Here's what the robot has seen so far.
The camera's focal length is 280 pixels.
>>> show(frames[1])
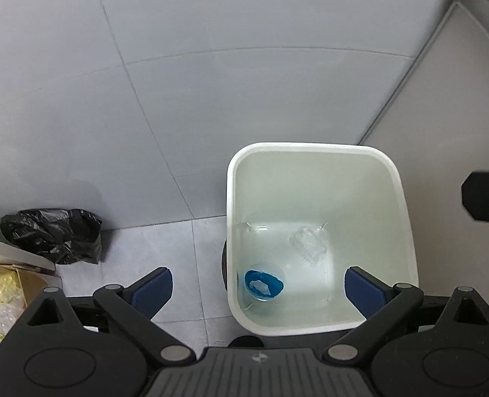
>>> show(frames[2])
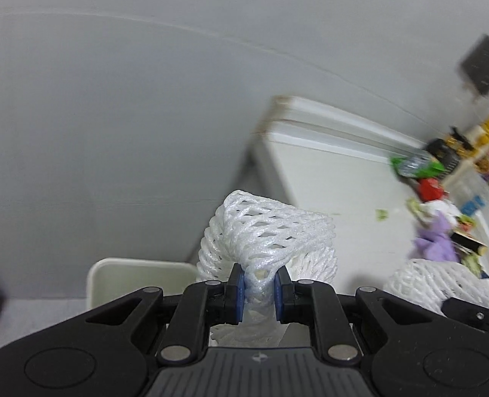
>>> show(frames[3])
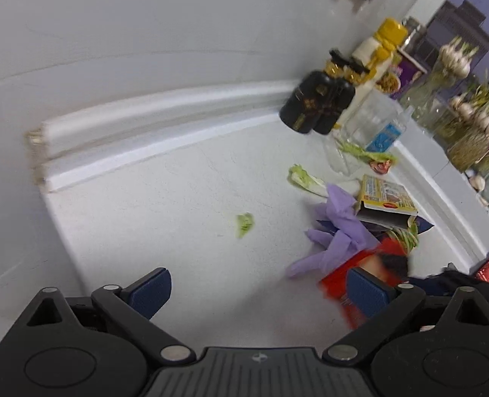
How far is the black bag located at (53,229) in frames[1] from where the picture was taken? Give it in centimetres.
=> 57.2
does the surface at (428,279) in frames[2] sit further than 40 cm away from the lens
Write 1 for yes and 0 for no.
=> 0
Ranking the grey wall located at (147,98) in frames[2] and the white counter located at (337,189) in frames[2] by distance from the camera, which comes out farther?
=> white counter
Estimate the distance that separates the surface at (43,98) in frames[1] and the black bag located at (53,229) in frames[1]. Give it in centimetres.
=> 44.1
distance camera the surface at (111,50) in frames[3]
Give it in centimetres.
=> 18.7
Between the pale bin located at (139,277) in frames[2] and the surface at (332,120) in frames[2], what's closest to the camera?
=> surface at (332,120) in frames[2]
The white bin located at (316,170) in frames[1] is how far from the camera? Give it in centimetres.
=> 36.1
